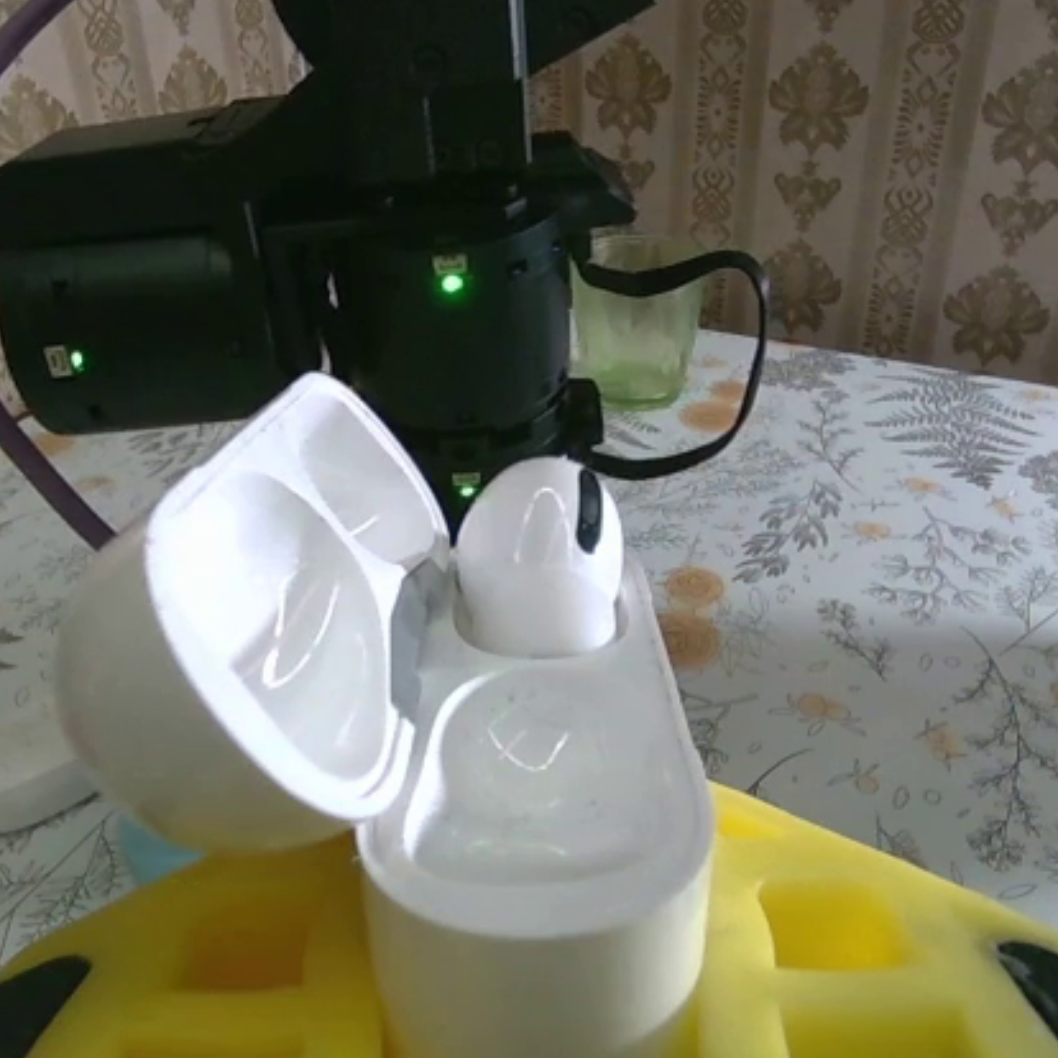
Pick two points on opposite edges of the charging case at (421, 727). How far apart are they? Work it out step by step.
True span ≈ 4.4 cm
Edge pixels: (172, 491), (693, 985)
Span in pixels = sqrt((693 - 172)^2 + (985 - 491)^2) = 718 px
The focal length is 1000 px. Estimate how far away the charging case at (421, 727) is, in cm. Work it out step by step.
Depth = focal length * true span / span in pixels = 1000 * 4.4 / 718 = 6.1 cm
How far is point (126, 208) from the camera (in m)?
0.212
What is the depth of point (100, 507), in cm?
54.0
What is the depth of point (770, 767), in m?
0.371
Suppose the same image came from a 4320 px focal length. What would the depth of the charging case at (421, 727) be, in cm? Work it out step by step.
Depth = focal length * true span / span in pixels = 4320 * 4.4 / 718 = 26.5 cm
